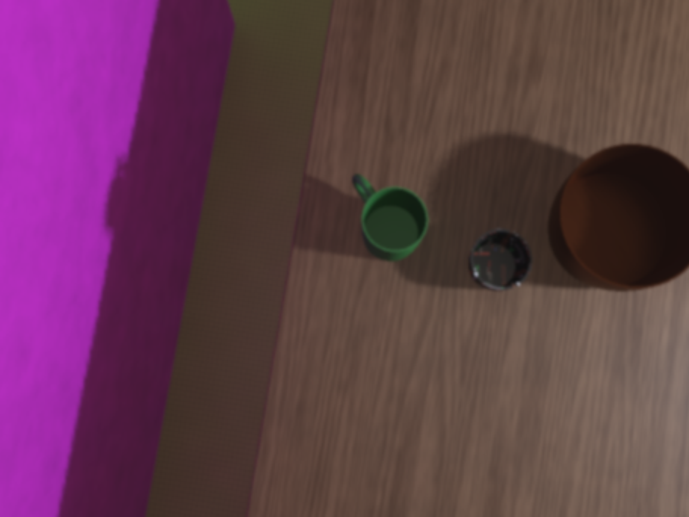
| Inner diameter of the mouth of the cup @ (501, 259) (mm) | 63 mm |
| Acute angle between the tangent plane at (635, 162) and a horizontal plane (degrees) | 84° |
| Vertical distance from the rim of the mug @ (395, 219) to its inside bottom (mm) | 79 mm |
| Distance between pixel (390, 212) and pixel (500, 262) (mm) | 143 mm |
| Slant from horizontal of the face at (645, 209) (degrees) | 0° |
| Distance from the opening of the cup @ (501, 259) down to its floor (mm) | 51 mm |
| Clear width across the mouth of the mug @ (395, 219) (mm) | 68 mm |
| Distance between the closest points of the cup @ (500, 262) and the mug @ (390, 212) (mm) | 57 mm |
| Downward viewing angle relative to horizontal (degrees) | 81° |
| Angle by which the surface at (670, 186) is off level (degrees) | 83° |
